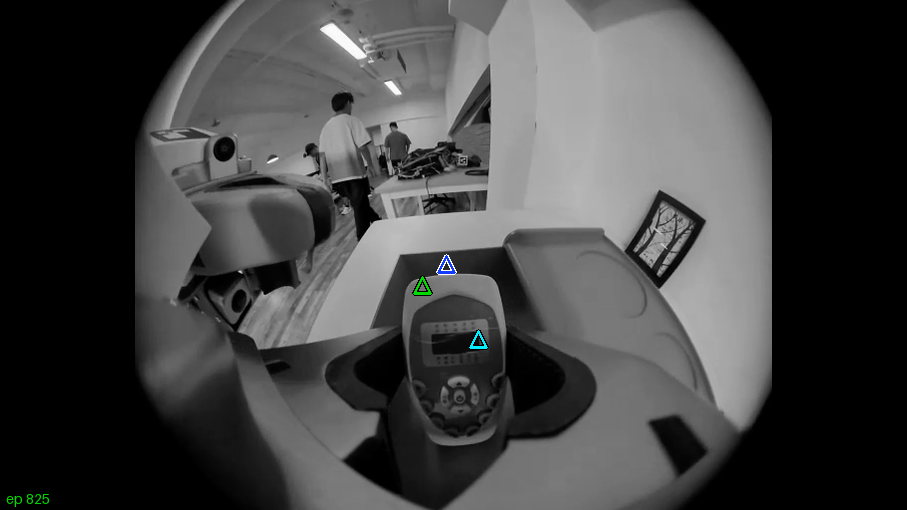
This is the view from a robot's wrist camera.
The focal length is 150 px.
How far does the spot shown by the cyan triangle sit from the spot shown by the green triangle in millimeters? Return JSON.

{"estimate_mm": 51}

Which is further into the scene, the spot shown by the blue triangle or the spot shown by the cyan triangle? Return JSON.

{"estimate": "spot shown by the blue triangle"}

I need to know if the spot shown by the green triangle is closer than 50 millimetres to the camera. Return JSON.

{"estimate": false}

